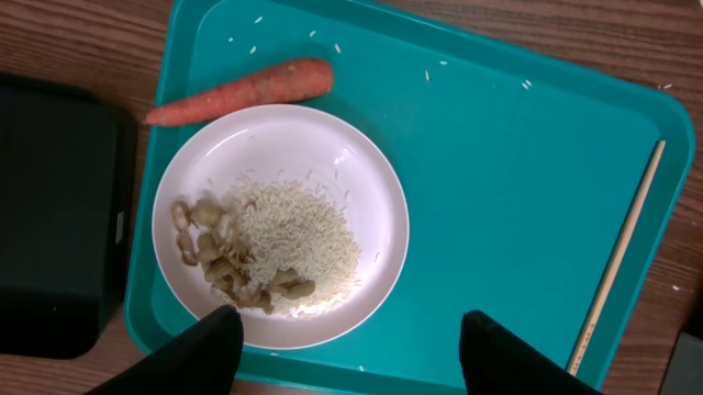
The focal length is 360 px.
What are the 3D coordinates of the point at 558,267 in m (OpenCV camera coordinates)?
(0.180, 0.060, 0.310)

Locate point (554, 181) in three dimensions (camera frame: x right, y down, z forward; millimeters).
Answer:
(168, -14, 295)

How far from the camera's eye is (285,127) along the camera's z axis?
258 millimetres

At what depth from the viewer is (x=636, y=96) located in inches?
10.92

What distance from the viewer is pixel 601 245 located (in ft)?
1.02

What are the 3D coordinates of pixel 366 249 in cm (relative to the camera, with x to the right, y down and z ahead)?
(1.1, 4.0, 28.3)

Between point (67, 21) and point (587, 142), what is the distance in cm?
39.9

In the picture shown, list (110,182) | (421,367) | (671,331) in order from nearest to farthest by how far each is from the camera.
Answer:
(110,182), (421,367), (671,331)

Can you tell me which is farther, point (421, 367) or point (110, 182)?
point (421, 367)

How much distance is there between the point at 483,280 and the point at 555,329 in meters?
0.09

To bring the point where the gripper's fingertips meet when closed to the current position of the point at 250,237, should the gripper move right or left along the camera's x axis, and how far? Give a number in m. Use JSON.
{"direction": "left", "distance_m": 0.073}

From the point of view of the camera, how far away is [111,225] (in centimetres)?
23.9

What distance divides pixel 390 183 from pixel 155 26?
0.20 meters

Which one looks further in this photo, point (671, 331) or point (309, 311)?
point (671, 331)

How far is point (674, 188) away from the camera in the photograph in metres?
0.29

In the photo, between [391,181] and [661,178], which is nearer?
[391,181]

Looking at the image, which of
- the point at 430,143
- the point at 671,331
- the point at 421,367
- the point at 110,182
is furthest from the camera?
the point at 671,331

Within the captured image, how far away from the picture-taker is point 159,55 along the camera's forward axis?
0.25m

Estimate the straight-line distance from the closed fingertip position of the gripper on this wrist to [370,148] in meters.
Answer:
0.18

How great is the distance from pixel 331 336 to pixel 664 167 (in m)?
0.31

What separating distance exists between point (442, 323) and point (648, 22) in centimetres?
29.5

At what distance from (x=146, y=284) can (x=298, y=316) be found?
12.1cm

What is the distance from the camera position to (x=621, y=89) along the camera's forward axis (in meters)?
0.28

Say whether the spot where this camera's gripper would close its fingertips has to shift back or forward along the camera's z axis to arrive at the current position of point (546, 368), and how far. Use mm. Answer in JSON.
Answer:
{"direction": "back", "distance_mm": 32}

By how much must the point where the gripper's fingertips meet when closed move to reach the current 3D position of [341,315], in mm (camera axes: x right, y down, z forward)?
(-8, 60, 190)

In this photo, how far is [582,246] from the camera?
309 millimetres

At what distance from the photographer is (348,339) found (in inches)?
11.97
